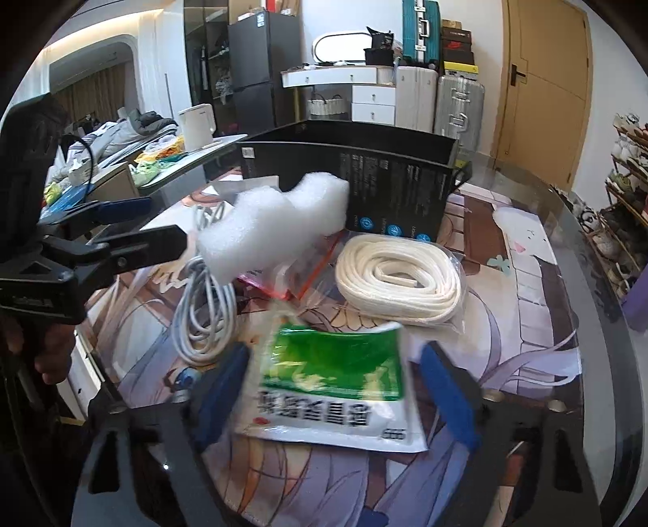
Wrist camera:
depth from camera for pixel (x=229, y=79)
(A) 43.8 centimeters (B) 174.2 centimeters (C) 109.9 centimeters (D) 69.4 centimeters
B
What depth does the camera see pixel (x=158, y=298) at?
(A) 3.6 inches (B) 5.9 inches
B
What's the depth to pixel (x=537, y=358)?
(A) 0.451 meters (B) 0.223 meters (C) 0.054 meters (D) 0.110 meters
D
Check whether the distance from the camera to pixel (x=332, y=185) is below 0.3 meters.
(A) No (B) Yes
B
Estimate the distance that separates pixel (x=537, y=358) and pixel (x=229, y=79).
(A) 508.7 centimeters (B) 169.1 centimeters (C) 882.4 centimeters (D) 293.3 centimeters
D
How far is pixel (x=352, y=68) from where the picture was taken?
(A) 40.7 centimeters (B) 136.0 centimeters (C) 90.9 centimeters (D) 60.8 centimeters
B
